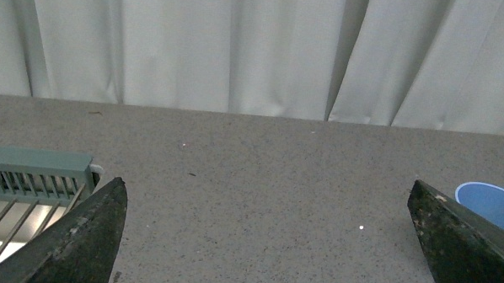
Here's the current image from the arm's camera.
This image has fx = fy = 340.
What lateral offset do the fingertips have to make up to be aligned with the blue cup (millimetres)?
Answer: Right: 280 millimetres
To aim the TCP right at the blue cup, is that up or down in the image?
Answer: Down
how far is the blue cup in front of gripper along the direction its pointing
Answer in millimetres.
Answer: 216 millimetres
